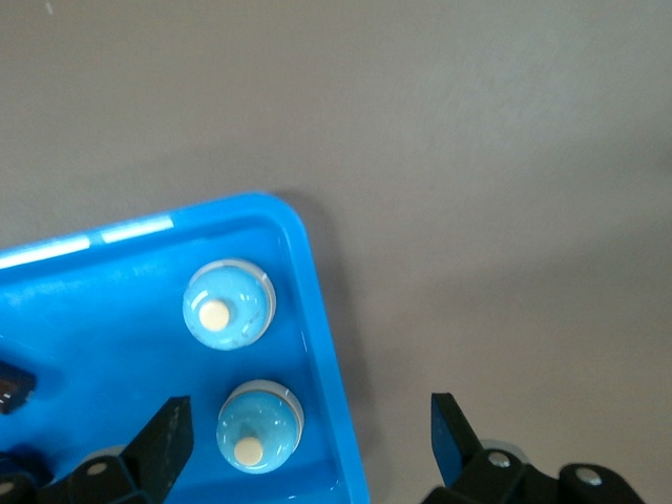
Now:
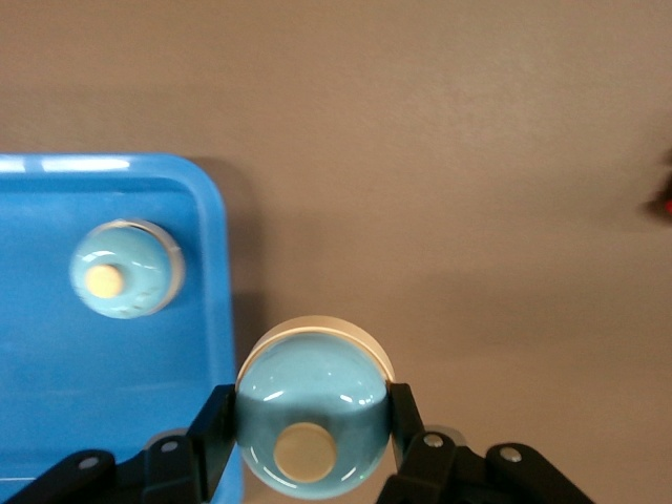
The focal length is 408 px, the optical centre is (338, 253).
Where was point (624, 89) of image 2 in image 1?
[658, 37]
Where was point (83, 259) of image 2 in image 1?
[193, 300]
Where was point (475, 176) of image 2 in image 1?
[527, 154]
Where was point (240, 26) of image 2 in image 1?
[287, 72]
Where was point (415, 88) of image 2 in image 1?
[452, 87]
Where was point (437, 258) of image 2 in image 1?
[507, 238]
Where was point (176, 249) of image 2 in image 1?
[266, 278]
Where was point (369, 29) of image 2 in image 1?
[399, 46]
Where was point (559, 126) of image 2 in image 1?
[599, 88]
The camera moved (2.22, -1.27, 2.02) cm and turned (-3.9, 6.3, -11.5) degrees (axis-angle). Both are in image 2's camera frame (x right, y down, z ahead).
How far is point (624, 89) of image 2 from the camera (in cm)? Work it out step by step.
Same point in image 1: (658, 37)
Lens distortion: small
Corrected for the turn = (658, 37) rotated by (3.9, -6.3, 11.5) degrees = (636, 81)
Parallax in x = 636 - 624 = 12 px
Pixels from centre = 636 - 338 = 298 px
Depth = (focal length * move right - pixels from centre * move ahead) / parallax = (408 * 2.22 - 298 * 2.02) / 12 = (905.76 - 601.96) / 12 = 303.8 / 12 = 25.3 cm
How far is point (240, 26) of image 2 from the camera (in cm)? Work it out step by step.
Same point in image 1: (287, 72)
Lens distortion: small
Corrected for the turn = (287, 72) rotated by (3.9, -6.3, 11.5) degrees = (281, 23)
Parallax in x = 281 - 240 = 41 px
Pixels from centre = 281 - 338 = -57 px
Depth = (focal length * move right - pixels from centre * move ahead) / parallax = (408 * 2.22 - (-57) * 2.02) / 41 = (905.76 - (-115.14)) / 41 = 1020.9 / 41 = 24.9 cm
